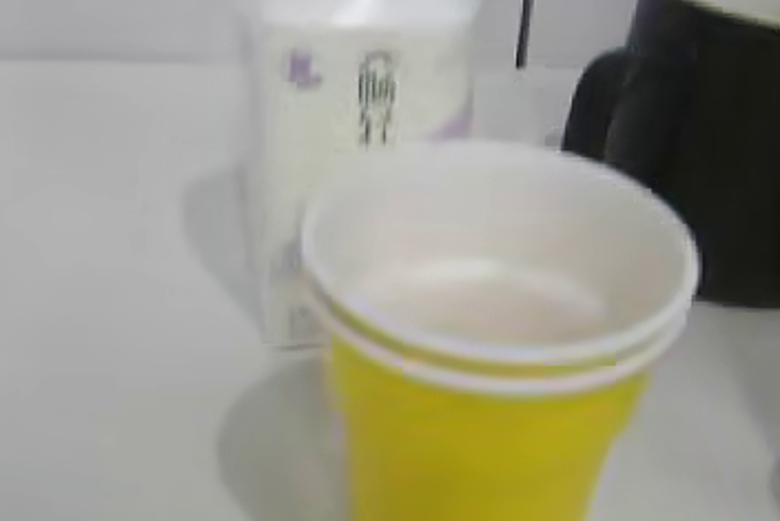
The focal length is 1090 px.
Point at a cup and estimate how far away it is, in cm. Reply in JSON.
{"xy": [504, 289], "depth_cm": 22.4}
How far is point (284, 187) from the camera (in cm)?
27.4
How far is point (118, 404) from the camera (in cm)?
28.1
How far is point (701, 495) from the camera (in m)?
0.266
